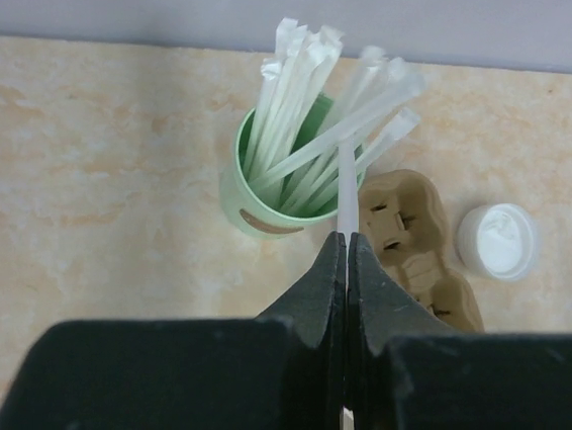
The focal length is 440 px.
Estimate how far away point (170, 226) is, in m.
0.441
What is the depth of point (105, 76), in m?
0.449
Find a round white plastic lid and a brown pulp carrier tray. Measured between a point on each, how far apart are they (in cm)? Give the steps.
Round white plastic lid: pixel (497, 233), depth: about 52.4 cm
Brown pulp carrier tray: pixel (402, 217), depth: about 49.3 cm
Difference across the image: about 12.0 cm
Depth difference = 52.4 - 49.3 = 3.1 cm
Distance = sqrt(difference across the image^2 + depth difference^2) = sqrt(12.0^2 + 3.1^2) = 12.4 cm
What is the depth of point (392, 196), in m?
0.476
